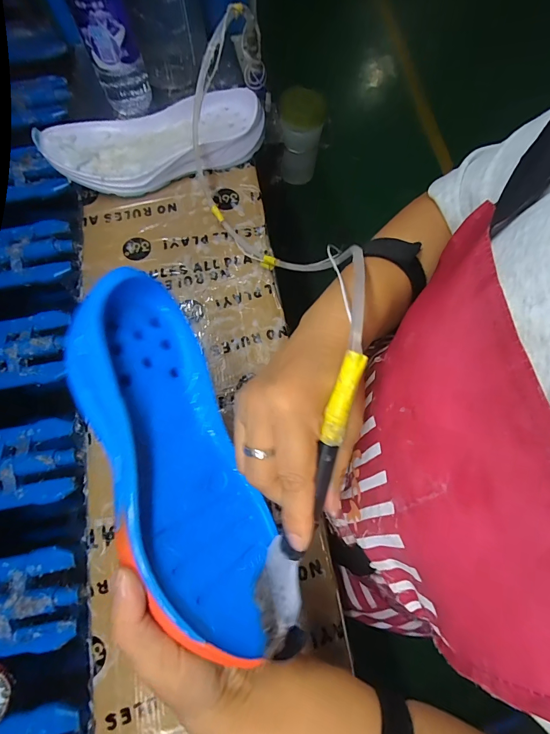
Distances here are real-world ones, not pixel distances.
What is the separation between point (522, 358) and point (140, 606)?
216mm

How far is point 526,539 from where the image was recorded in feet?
0.428

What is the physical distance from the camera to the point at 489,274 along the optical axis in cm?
16.4

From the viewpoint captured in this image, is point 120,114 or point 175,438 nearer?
point 175,438

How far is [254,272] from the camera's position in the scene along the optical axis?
0.433m

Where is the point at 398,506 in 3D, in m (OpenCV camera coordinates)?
(0.066, 0.074, 0.185)

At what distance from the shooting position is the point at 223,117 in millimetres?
473

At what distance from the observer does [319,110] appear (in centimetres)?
65.2

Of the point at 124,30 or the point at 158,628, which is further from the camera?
the point at 124,30

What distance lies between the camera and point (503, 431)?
144mm

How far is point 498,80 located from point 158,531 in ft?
4.915

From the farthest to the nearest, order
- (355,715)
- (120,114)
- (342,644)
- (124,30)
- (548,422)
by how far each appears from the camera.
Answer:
1. (120,114)
2. (124,30)
3. (342,644)
4. (355,715)
5. (548,422)

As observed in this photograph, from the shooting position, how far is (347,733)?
0.197 m

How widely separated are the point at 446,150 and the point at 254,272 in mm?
1387

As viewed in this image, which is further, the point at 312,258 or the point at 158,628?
the point at 312,258

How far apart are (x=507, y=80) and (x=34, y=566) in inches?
62.09

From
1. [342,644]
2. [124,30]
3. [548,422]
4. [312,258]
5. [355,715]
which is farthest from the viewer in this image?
[312,258]

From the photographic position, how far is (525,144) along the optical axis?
0.698 ft

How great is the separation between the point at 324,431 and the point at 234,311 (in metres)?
0.267

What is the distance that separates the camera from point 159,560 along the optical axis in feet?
0.632

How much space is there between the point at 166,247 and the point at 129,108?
0.237 metres

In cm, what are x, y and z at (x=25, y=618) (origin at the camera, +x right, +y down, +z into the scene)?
(-25.7, 25.9, 35.6)

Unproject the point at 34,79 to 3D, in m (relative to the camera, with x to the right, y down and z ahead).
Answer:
(-0.400, -0.477, 0.575)
